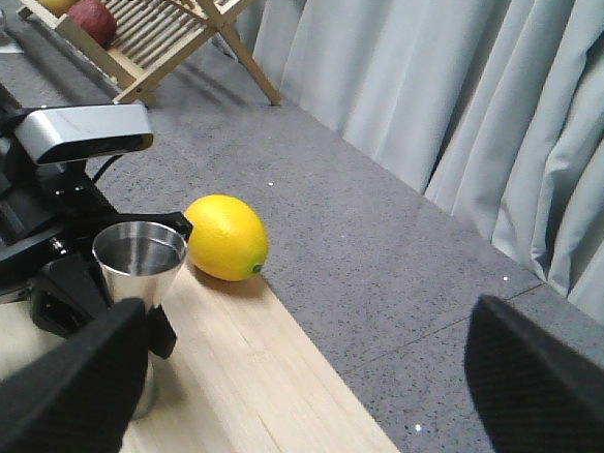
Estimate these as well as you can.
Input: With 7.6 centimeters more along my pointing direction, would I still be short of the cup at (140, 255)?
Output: yes
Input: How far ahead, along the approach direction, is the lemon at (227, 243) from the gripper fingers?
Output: 26 centimeters
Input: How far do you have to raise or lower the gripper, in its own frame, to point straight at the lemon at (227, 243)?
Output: down by 11 centimeters
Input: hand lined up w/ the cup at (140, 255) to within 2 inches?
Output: no
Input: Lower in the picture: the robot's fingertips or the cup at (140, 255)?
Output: the robot's fingertips
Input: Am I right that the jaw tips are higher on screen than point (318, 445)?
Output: yes
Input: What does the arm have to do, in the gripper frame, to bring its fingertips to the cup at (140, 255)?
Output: left by 10 centimeters, down by 6 centimeters and forward by 15 centimeters
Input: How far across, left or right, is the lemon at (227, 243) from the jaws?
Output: left by 7 centimeters
